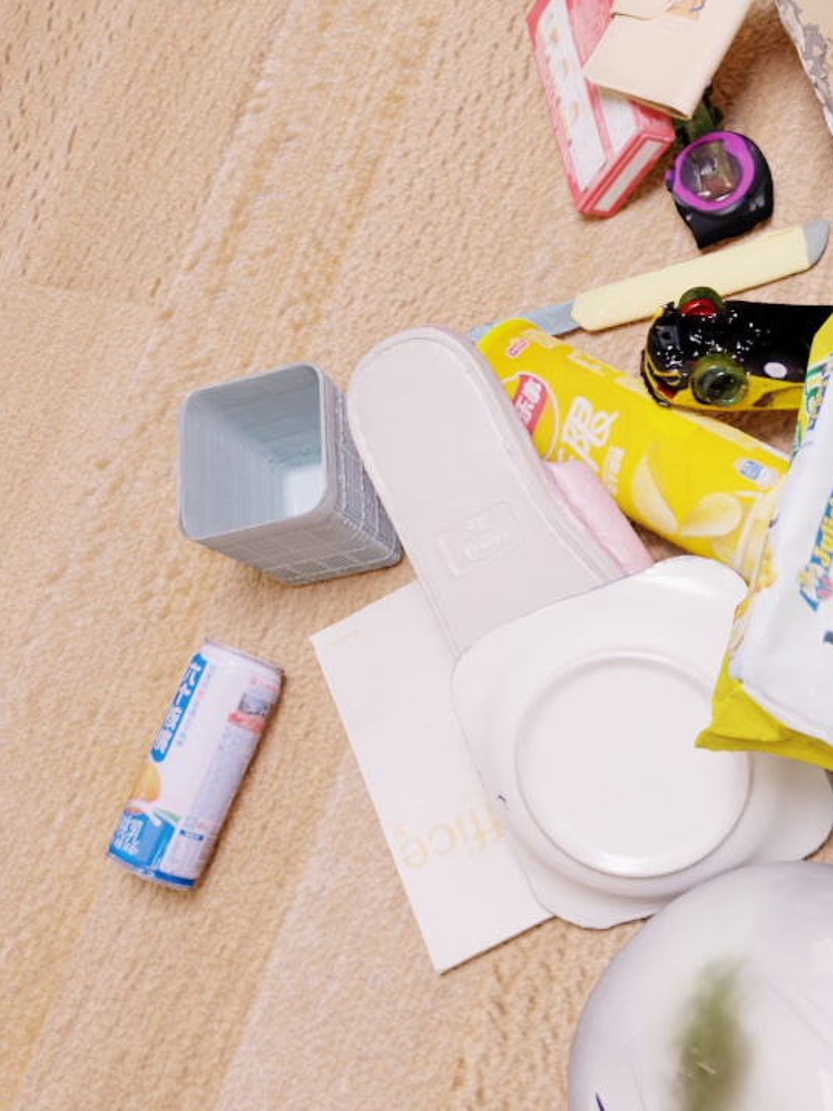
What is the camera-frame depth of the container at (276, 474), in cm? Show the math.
Edge pixels: (179, 524), (392, 524)
Physical span across the line of sight ≈ 11.9 cm
Span in the image = 392 − 179 = 213 px
Focal length ≈ 1420 px
Distance = focal length × physical span ÷ span in the image = 1420 × 11.9 ÷ 213 = 79.3 cm
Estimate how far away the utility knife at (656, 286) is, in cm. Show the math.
Edge pixels: (537, 327), (830, 233)
Physical span across the line of sight ≈ 17.5 cm
Span in the image = √((830 − 537)² + (327 − 233)²) = 308 px
Distance = focal length × physical span ÷ span in the image = 1420 × 17.5 ÷ 308 = 80.7 cm
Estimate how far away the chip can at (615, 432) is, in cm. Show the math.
Edge pixels: (478, 349), (775, 503)
Physical span across the line of sight ≈ 17.6 cm
Span in the image = √((775 − 478)² + (503 − 349)²) = 335 px
Distance = focal length × physical span ÷ span in the image = 1420 × 17.6 ÷ 335 = 74.6 cm
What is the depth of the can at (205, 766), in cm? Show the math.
Edge pixels: (244, 653), (144, 878)
Physical span across the line of sight ≈ 13.9 cm
Span in the image = √((244 − 144)² + (878 − 653)²) = 246 px
Distance = focal length × physical span ÷ span in the image = 1420 × 13.9 ÷ 246 = 80.2 cm
